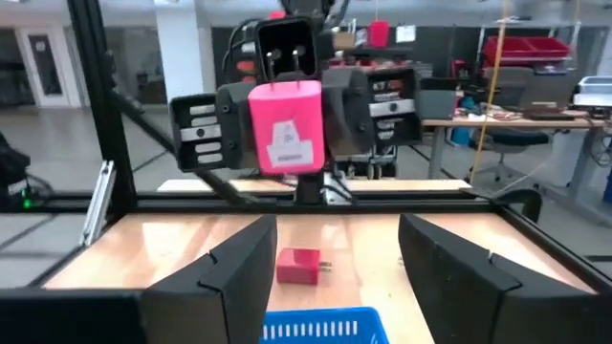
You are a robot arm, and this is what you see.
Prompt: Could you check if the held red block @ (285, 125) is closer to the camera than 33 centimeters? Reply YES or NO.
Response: YES

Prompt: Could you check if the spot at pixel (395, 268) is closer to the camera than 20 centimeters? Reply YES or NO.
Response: NO

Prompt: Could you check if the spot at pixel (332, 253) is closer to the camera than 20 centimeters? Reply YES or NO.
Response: NO

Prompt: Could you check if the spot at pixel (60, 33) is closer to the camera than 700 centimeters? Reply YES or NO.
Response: YES

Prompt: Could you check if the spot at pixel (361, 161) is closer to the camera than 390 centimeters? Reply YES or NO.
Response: YES

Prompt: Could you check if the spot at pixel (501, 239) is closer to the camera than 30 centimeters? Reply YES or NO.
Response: NO

